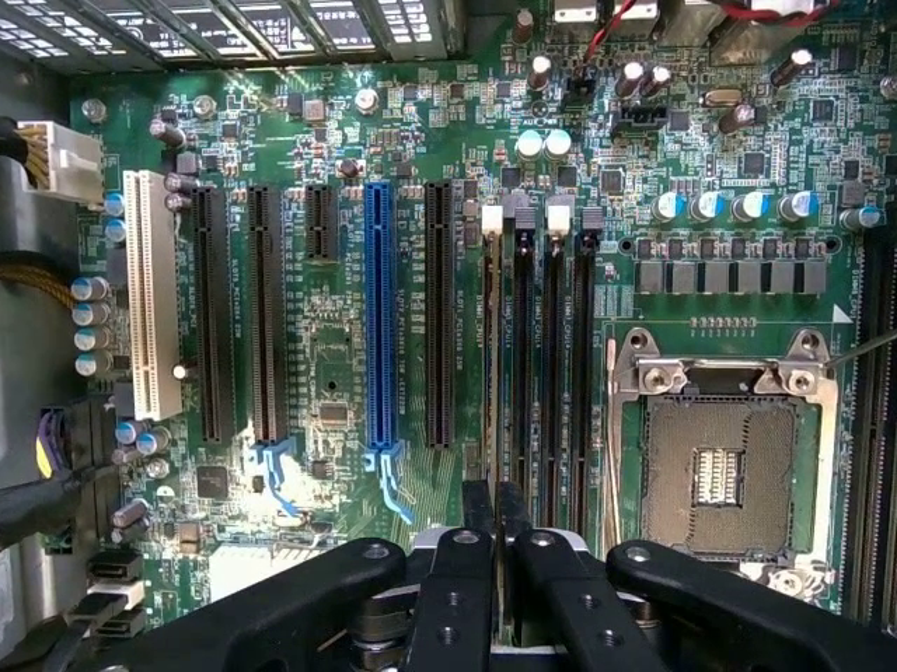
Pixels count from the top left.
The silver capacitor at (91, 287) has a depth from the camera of 19.1 cm.
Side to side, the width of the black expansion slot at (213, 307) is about 1.1 cm.
